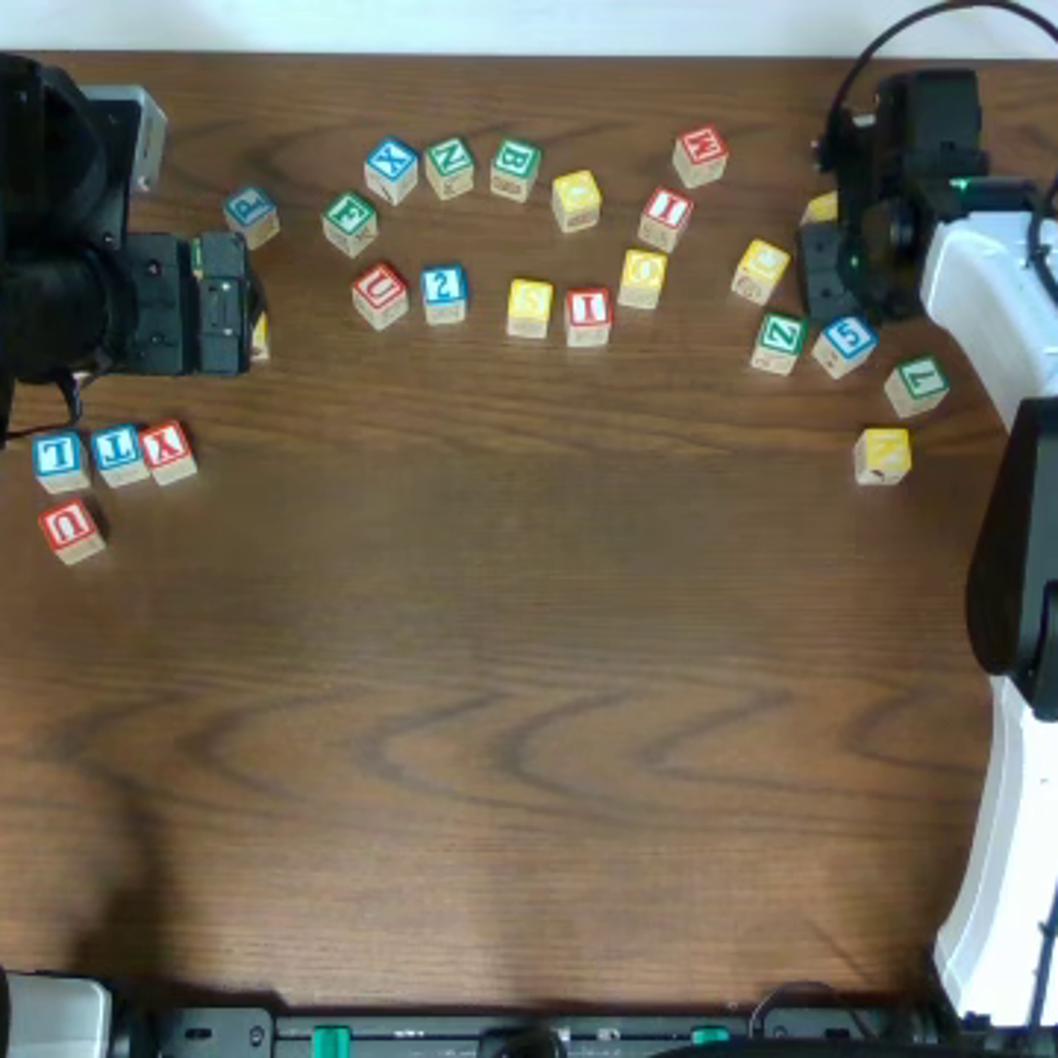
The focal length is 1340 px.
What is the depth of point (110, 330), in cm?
60.4
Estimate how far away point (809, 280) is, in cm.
90.6
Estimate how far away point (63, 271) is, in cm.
56.8
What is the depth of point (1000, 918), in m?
0.650
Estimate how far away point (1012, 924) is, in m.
0.648
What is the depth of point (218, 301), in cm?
63.1
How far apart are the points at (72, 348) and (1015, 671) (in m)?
0.432
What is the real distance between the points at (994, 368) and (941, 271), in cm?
7.8
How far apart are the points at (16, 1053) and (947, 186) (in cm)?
63.1
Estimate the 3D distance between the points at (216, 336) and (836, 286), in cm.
46.4
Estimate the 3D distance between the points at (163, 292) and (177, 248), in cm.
2.1
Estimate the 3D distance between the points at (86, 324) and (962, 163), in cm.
50.9
